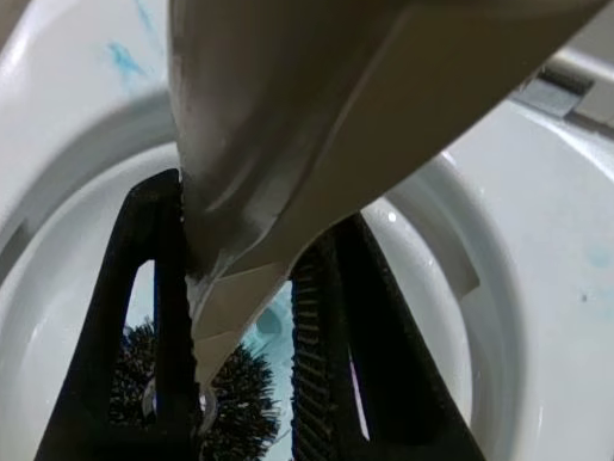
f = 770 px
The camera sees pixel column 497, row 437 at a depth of 43.1 cm.
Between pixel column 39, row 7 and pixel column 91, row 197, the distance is 11.9 cm.
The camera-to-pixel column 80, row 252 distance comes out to 48.2 cm.
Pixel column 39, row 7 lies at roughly 43.3 cm from the camera.
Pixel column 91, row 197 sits 46.9 cm from the camera.
